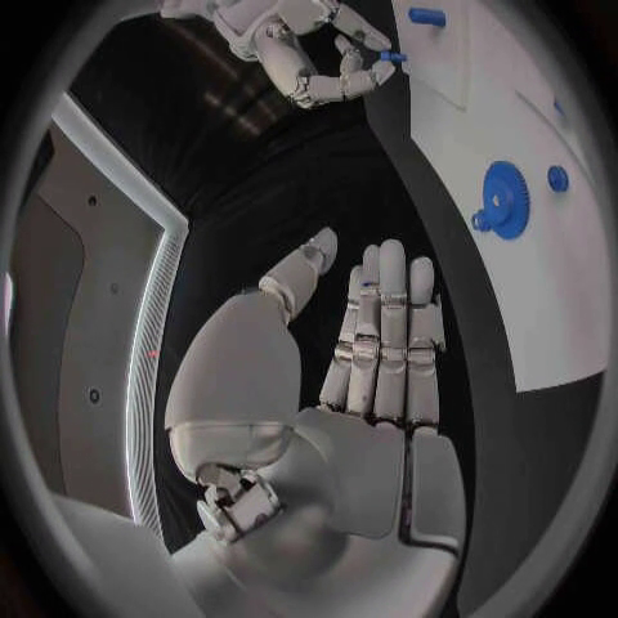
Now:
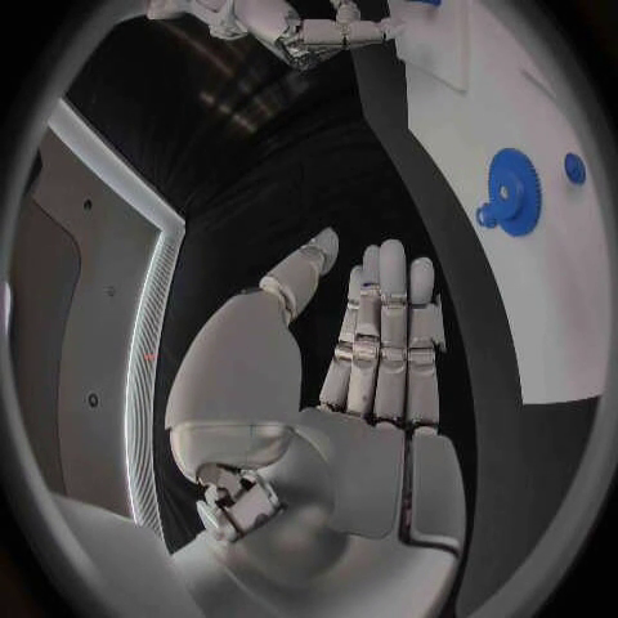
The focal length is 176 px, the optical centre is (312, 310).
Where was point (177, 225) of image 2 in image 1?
[180, 224]
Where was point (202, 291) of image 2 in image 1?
[205, 290]
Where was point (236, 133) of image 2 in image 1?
[240, 135]
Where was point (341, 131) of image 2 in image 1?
[344, 135]
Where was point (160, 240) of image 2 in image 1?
[164, 238]
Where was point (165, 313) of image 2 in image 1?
[167, 311]
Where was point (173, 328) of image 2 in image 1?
[175, 327]
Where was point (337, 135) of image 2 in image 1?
[341, 139]
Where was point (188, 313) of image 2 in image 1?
[191, 312]
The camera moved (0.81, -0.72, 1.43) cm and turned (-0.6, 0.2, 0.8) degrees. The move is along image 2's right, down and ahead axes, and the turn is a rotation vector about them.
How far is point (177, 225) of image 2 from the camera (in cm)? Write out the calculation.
Match in image 1: (180, 224)
Lens distortion: too large to triangulate
Estimated depth ≈ 134.4 cm
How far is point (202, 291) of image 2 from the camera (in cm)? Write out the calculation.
Match in image 1: (205, 290)
Lens distortion: too large to triangulate
Estimated depth ≈ 108.3 cm
